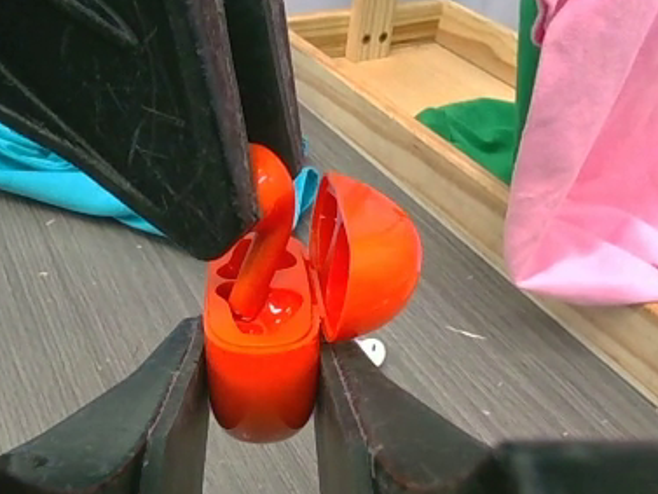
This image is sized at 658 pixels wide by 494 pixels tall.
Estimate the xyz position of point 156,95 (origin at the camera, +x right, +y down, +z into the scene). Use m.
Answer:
(-0.025, -0.022, 0.099)

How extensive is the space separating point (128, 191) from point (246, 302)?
28mm

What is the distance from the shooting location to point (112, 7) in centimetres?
9.3

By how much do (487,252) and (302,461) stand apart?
0.717ft

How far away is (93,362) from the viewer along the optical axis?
0.374m

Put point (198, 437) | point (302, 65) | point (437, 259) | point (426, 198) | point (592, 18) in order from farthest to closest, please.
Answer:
point (302, 65) → point (426, 198) → point (437, 259) → point (592, 18) → point (198, 437)

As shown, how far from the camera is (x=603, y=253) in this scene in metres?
0.405

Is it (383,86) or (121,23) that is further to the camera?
(383,86)

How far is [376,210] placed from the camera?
12.1 cm

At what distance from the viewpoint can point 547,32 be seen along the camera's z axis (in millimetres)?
301

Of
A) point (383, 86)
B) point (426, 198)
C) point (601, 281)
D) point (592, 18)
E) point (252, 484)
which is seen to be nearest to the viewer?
point (592, 18)

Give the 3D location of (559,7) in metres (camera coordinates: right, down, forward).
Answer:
(0.096, -0.100, 0.296)

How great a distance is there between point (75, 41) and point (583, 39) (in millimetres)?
253

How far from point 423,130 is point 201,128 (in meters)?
0.441

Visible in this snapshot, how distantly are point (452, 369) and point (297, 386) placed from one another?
302 millimetres

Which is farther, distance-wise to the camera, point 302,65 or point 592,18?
point 302,65

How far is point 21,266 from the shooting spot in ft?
1.401

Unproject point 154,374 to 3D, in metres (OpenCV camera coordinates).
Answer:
(-0.028, 0.020, 0.108)

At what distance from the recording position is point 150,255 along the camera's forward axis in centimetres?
45.2

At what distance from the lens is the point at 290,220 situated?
120 mm

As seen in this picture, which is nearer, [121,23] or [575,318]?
[121,23]

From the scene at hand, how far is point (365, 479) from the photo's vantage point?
0.071 metres
